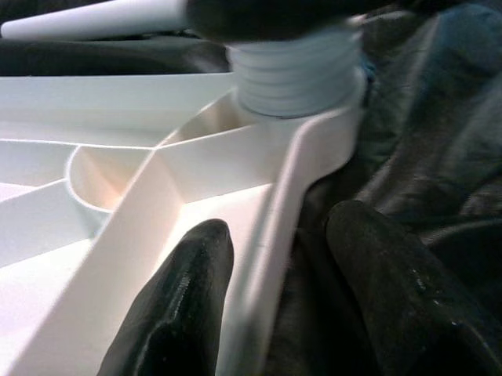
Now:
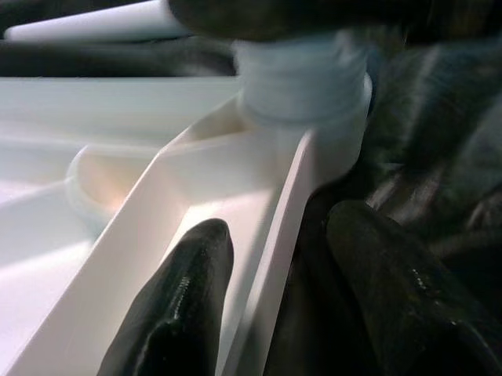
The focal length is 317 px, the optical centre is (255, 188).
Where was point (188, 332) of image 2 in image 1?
on the gripper
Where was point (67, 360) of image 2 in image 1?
[66, 358]
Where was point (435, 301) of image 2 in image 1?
on the gripper
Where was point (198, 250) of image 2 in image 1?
on the gripper
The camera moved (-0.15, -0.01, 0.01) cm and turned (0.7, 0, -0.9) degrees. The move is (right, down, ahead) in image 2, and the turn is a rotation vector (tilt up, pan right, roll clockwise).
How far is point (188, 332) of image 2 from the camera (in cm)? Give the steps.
Match in image 1: it moves with the camera, so can't triangulate
Depth by eye ≈ 6.0 cm
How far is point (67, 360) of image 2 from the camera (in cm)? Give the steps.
Match in image 1: (66, 358)
Lens distortion: small
With the camera's turn undone = (66, 358) rotated by (-0.7, 0, 0.9) degrees = (62, 360)
Parallax in x = 62 - 67 = -5 px, too small to triangulate
Depth by eye ≈ 9.1 cm
